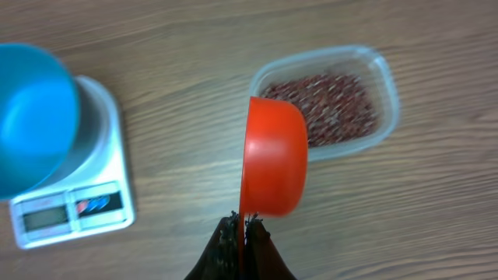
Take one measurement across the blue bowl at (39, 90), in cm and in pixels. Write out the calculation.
Actual span ≈ 15.5 cm
Opposite edges: (40, 49), (40, 184)
Apparent span = 184 - 49 = 135 px
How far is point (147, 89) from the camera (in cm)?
36.7
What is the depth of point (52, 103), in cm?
32.6
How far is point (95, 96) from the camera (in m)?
0.325
